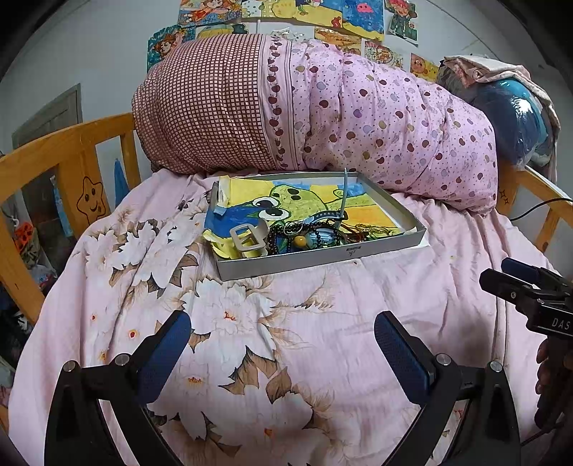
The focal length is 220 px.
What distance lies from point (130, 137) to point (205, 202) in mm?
309

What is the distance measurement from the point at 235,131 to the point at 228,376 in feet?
1.46

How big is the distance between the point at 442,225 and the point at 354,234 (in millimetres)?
244

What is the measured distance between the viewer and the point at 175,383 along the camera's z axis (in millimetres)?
151

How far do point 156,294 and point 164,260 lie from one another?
59 mm

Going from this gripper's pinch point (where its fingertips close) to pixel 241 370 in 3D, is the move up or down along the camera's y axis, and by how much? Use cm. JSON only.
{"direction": "down", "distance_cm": 7.3}

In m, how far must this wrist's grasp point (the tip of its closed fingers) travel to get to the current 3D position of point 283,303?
0.11

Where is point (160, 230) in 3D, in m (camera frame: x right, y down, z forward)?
(-0.204, -0.031, 0.328)

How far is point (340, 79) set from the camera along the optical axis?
357 mm

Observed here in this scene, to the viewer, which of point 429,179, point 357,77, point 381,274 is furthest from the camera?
point 429,179

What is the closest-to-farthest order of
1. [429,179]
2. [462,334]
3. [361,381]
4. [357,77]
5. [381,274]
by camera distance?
[361,381]
[462,334]
[381,274]
[357,77]
[429,179]

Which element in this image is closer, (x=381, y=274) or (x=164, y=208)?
(x=381, y=274)

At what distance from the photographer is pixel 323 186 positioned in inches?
19.15

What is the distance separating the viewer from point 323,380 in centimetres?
16.8

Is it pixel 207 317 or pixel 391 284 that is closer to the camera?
pixel 207 317

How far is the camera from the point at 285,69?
343mm

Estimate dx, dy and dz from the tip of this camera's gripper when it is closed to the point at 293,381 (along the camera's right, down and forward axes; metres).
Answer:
(0.009, 0.080, 0.038)

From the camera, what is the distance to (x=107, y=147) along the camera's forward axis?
80.5 centimetres

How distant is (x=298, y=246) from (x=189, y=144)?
1.212 ft

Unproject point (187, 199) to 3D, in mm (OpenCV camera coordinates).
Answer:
(-200, -104, 424)

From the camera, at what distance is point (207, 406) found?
0.459 feet

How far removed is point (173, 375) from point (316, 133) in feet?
1.62

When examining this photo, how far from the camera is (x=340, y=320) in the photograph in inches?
8.80

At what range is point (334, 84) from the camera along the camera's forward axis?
35.7 centimetres

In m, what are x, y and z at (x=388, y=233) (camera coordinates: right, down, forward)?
(0.186, -0.028, 0.356)

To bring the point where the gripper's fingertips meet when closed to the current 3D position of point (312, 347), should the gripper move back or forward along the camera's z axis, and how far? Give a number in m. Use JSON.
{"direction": "forward", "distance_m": 0.067}

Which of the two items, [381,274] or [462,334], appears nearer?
[462,334]
